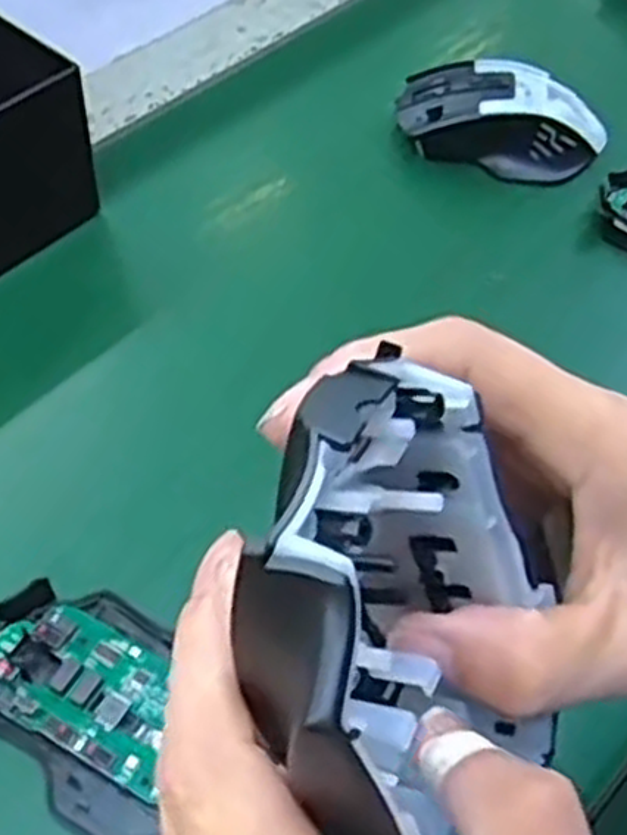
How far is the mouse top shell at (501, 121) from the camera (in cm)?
55.0
